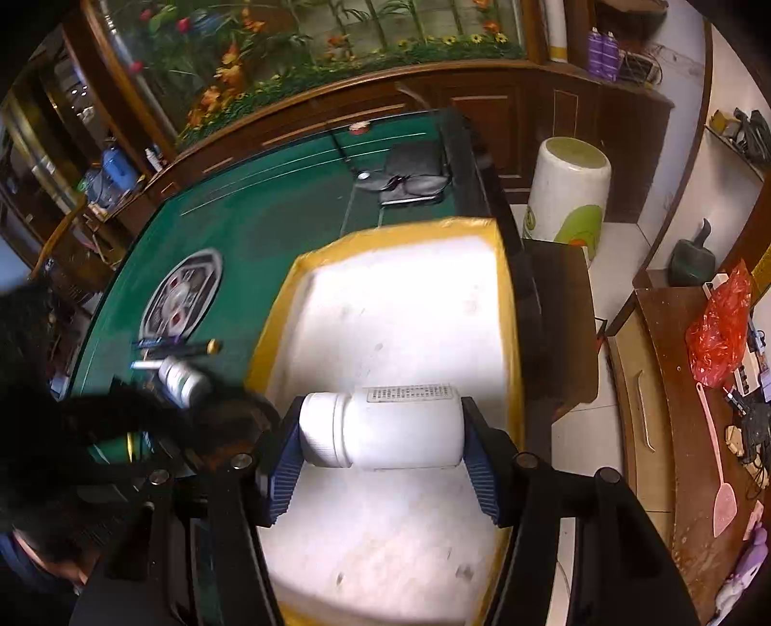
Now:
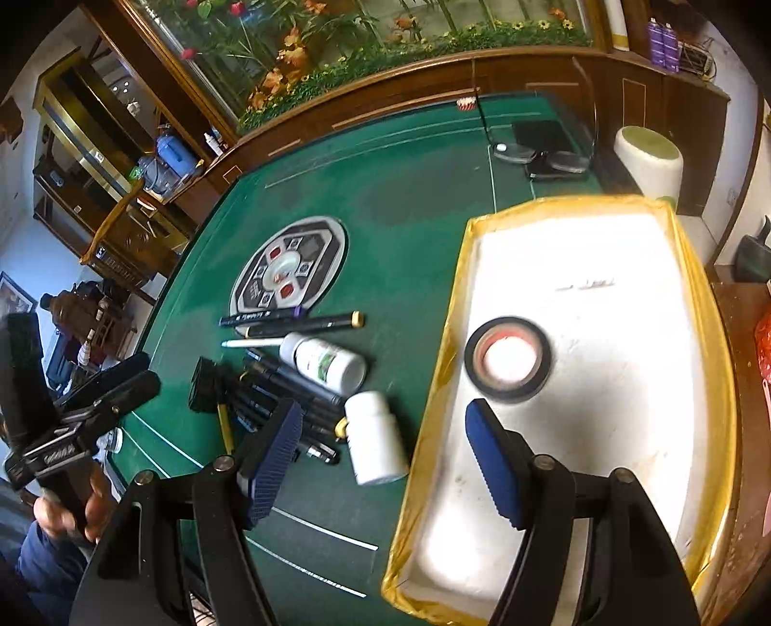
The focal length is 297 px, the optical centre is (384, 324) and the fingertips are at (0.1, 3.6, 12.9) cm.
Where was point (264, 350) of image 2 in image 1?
[154, 372]
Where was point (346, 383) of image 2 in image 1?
[191, 400]
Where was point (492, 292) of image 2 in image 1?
[313, 324]
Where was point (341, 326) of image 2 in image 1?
[201, 352]
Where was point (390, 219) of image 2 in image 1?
[261, 252]
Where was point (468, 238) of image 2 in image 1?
[292, 274]
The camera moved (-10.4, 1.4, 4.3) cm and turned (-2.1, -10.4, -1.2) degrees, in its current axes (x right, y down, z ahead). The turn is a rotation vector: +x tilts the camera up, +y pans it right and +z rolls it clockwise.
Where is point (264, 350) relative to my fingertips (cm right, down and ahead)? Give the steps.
In image 1: (154, 372)
Lens distortion: too large to triangulate
Depth ≈ 30.4 cm
Right of the camera ≈ -13.1 cm
Down from the camera ≈ 2.9 cm
From the fingertips = (right, down, depth) - fingertips = (-13.1, 2.9, 30.4) - (0.1, 3.6, 12.9) = (-13.2, -0.7, 17.5) cm
Between the fingers? no
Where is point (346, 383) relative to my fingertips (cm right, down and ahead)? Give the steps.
In image 1: (191, 400)
Lens distortion: too large to triangulate
Depth ≈ 22.2 cm
Right of the camera = (x - centre x) * depth / focal length = (346 - 384) * 22.2 / 297 = -2.8 cm
Down from the camera = (y - centre y) * depth / focal length = (383 - 324) * 22.2 / 297 = 4.4 cm
From the fingertips = (right, down, depth) - fingertips = (-2.8, 4.4, 22.2) - (0.1, 3.6, 12.9) = (-2.9, 0.8, 9.3) cm
Between the fingers? no
